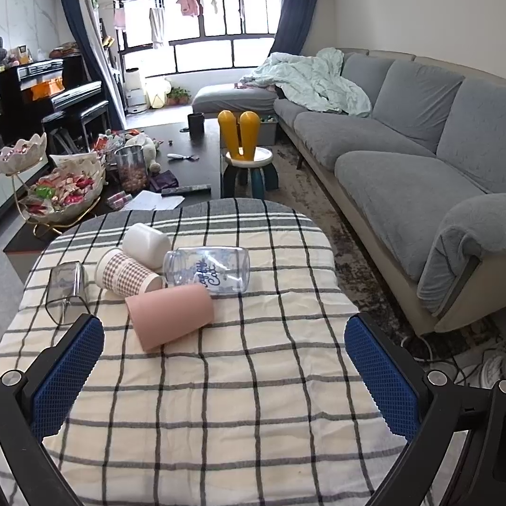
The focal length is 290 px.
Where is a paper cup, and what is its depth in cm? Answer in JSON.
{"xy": [163, 316], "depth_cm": 34.4}
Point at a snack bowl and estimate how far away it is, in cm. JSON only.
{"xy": [26, 154], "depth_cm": 64.1}
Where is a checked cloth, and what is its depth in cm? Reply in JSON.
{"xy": [255, 418], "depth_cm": 27.9}
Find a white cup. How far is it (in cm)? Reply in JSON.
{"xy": [144, 243], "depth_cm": 47.3}
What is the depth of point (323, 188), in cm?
172.2
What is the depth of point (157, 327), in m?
0.338
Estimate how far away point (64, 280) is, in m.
0.406
